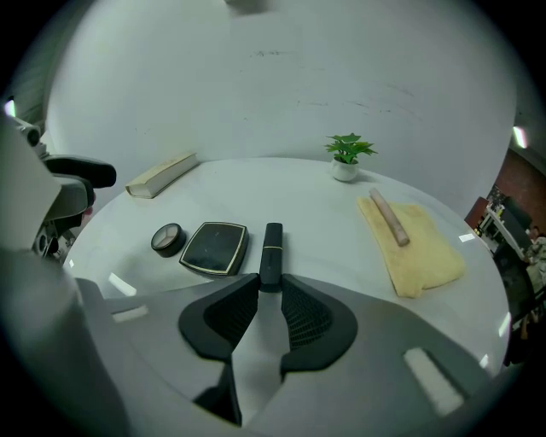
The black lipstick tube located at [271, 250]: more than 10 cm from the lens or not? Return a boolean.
True
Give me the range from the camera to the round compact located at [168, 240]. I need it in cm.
14.0 cm.
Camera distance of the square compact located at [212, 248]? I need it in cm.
12.8 cm.
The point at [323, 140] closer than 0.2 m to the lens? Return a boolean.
False
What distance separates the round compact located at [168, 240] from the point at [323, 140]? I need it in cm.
45.2 cm.
